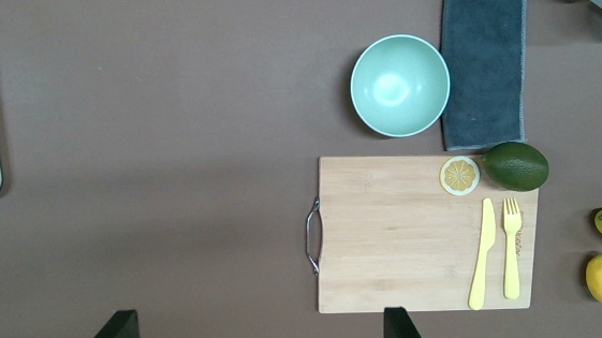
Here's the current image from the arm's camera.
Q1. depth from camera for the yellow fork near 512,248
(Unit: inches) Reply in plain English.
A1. The estimated depth of the yellow fork near 512,248 from the camera is 24.5 in.

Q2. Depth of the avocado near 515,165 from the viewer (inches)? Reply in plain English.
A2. The camera is separated from the avocado near 515,165 by 21.7 in.

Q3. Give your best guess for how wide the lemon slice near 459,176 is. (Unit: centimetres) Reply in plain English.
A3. To fit around the lemon slice near 459,176, the fingers should spread 5.7 cm.

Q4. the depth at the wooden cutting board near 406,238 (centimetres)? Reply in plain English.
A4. From where the picture was taken, the wooden cutting board near 406,238 is about 61.6 cm away.

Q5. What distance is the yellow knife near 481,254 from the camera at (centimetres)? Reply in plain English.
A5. The z-distance from the camera to the yellow knife near 481,254 is 62.2 cm.

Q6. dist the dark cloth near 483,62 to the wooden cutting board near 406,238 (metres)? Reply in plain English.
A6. The segment joining the dark cloth near 483,62 and the wooden cutting board near 406,238 has a length of 0.279 m.

